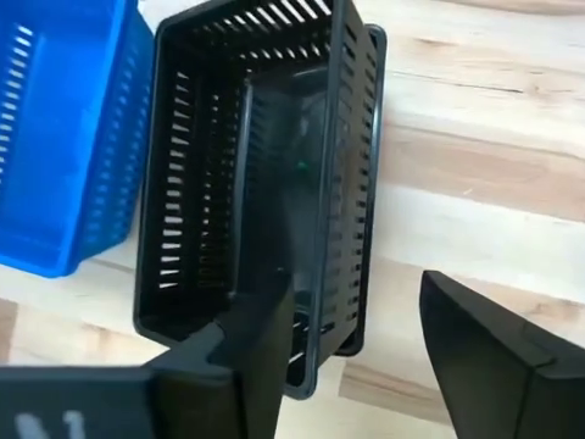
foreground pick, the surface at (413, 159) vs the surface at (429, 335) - the surface at (429, 335)
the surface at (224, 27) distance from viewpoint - 20 cm
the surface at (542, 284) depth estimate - 21 cm
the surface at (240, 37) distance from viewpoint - 21 cm
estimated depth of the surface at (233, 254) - 25 cm
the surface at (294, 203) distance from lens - 24 cm
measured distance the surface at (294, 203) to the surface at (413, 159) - 8 cm
